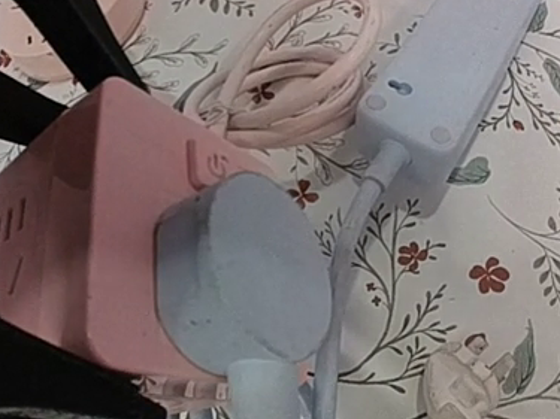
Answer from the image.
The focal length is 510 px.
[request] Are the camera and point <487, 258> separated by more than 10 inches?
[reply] Nope
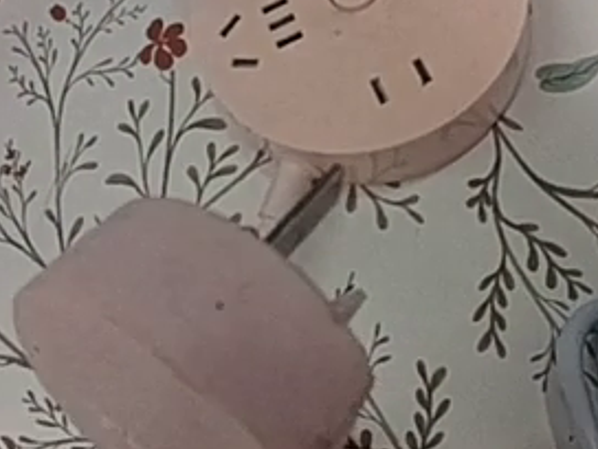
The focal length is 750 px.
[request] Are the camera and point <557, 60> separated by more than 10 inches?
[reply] Nope
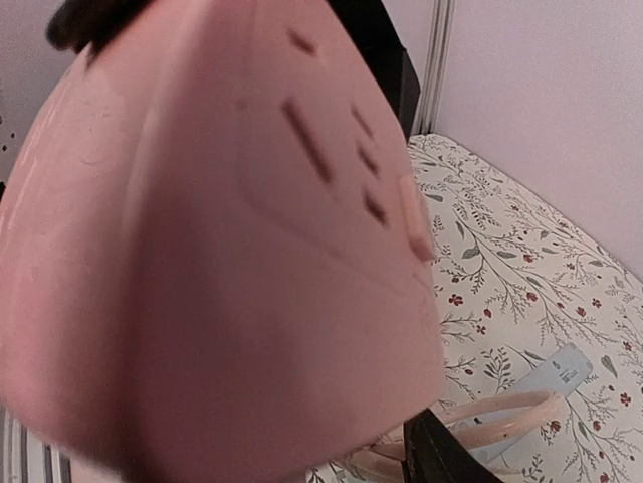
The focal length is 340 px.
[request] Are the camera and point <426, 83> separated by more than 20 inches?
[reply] Yep
